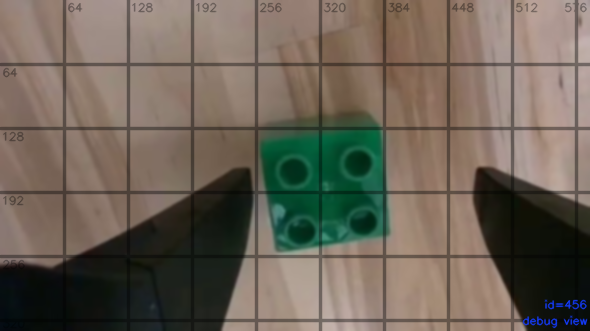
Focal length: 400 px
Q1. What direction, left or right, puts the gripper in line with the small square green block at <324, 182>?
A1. Left

